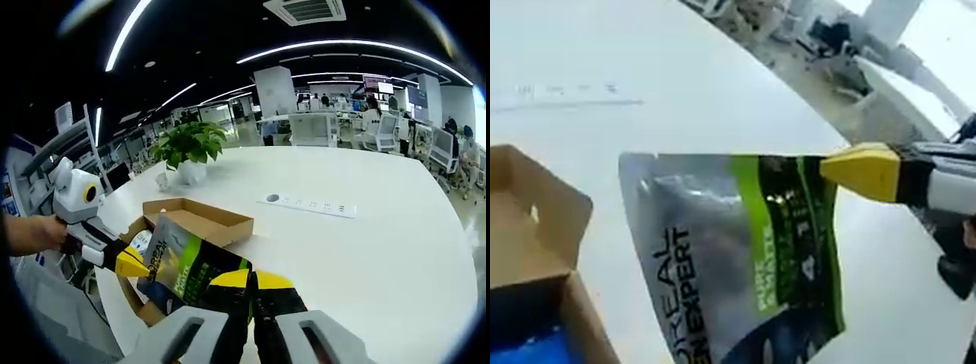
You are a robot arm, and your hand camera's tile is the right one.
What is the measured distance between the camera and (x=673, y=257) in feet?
0.383

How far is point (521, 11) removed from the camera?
0.556 metres

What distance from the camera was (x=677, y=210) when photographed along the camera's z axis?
0.394ft

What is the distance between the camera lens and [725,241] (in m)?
0.137

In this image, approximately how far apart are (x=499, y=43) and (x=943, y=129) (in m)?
2.145

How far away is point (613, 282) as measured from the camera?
26.9 cm

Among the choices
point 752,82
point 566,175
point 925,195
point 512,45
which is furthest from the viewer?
point 752,82

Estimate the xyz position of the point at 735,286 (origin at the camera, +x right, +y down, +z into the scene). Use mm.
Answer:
(2, 41, 139)

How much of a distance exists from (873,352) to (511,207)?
1.254 ft

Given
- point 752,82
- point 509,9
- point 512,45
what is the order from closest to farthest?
point 512,45 < point 509,9 < point 752,82

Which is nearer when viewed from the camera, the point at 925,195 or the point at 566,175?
the point at 925,195

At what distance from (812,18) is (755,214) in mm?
4604

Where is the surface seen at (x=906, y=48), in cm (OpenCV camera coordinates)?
(231.6, -175.6, 414.0)

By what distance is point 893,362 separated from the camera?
1.145ft

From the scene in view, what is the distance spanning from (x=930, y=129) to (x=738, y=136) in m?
1.664

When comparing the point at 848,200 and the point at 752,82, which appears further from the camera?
the point at 752,82

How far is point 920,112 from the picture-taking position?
1.820 metres

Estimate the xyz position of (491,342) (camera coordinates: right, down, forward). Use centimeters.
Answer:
(-12.6, 8.5, 14.7)

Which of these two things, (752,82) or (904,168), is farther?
(752,82)

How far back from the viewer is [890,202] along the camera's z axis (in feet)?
0.633

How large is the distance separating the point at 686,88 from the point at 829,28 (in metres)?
4.268

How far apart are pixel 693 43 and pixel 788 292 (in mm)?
707

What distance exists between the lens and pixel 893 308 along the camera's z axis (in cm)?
42.0
